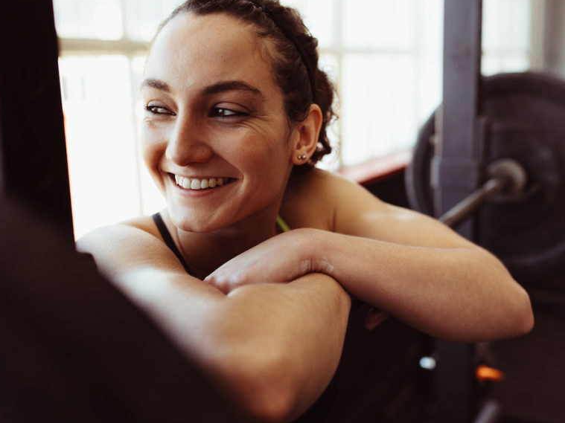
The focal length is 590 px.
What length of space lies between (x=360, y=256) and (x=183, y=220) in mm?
222

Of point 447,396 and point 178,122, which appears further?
point 447,396

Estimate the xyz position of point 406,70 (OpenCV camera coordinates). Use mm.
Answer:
(661, -747, 3135)

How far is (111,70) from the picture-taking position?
1379 mm

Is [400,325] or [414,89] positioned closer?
[400,325]

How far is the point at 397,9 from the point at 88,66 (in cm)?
205

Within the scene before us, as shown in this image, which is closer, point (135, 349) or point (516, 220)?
point (135, 349)

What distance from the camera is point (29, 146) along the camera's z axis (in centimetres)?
33

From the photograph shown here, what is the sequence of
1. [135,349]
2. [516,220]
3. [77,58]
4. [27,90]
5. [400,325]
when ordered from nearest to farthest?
[135,349]
[27,90]
[77,58]
[516,220]
[400,325]

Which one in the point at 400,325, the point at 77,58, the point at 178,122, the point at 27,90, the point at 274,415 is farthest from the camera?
the point at 400,325

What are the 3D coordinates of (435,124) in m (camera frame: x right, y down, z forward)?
(0.39, -0.22, 1.48)

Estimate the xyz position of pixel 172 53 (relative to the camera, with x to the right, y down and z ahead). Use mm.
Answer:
(-123, -176, 662)

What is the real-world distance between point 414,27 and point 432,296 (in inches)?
107

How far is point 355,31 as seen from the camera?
2.55 meters

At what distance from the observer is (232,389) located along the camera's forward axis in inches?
17.4

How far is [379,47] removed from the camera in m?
2.76

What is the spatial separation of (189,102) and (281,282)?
225 mm

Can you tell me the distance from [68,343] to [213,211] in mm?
503

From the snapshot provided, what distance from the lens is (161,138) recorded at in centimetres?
70

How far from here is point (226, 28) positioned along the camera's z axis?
0.67m

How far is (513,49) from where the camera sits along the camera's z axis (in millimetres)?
5014

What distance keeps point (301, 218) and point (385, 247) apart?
0.86 ft

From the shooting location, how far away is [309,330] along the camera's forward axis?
0.51 metres
